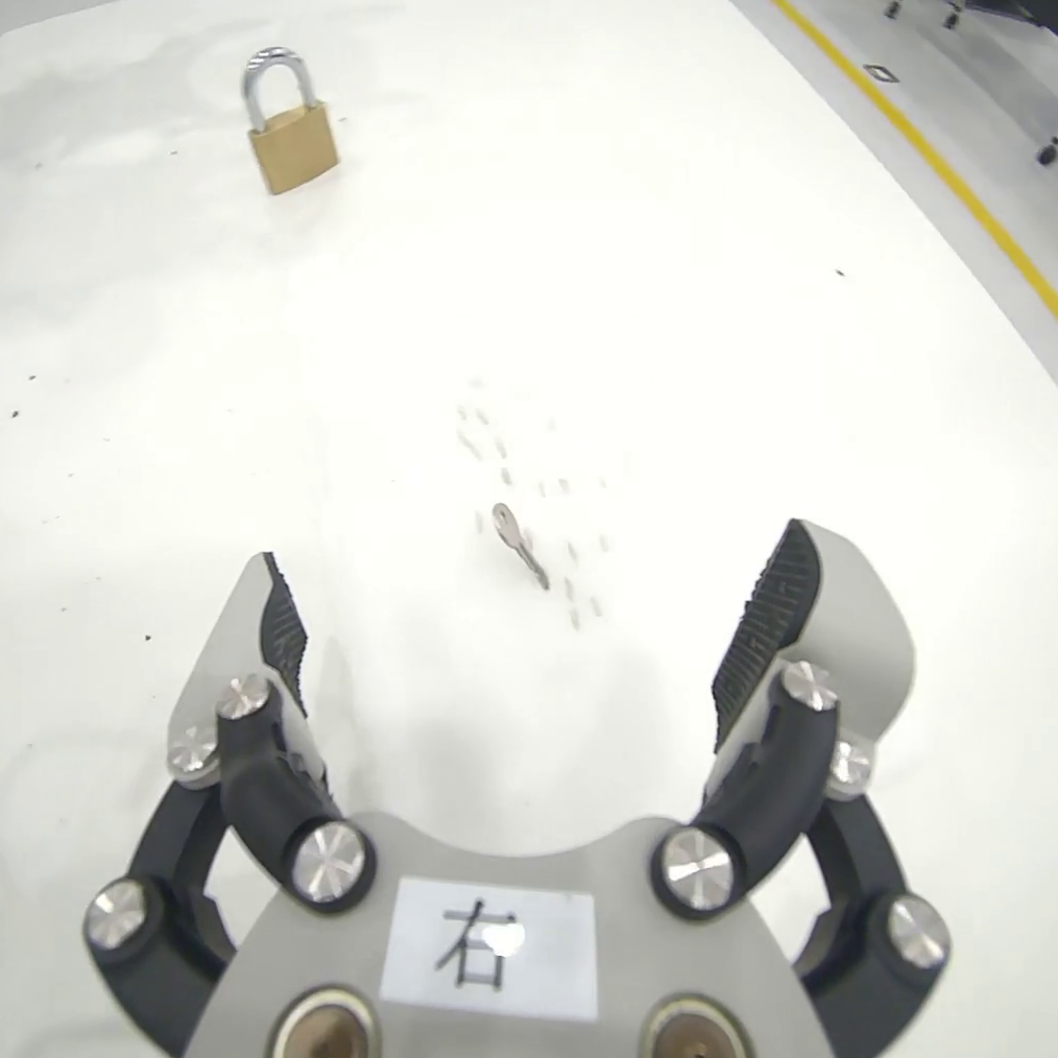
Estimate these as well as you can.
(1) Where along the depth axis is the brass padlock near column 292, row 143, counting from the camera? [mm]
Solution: I'd say 258mm.
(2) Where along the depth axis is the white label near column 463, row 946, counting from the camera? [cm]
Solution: I'd say 5.1cm.
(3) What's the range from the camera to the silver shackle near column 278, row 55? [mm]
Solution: Around 226mm.
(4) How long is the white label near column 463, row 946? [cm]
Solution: I'd say 2.2cm.
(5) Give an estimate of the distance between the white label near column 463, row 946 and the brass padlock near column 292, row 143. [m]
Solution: My estimate is 0.344m.
